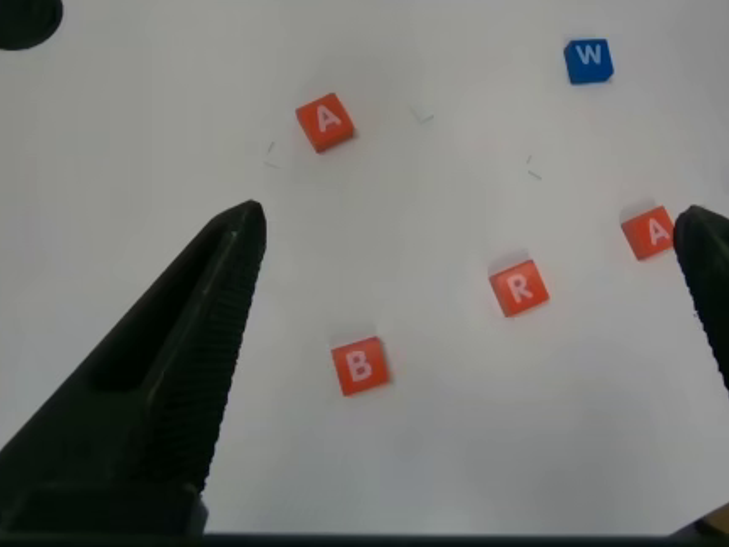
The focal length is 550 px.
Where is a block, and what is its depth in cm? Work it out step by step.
Pixel: (323, 115)
Edges: (315, 101), (336, 144)
Span in the image = sqrt((336 - 315)**2 + (144 - 101)**2) = 48 px
Actual span ~ 3.2 cm
Depth = focal length * actual span / span in the image = 550 * 3.2 / 48 = 36.7 cm
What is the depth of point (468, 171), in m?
0.390
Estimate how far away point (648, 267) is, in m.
0.395
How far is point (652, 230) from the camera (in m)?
0.386
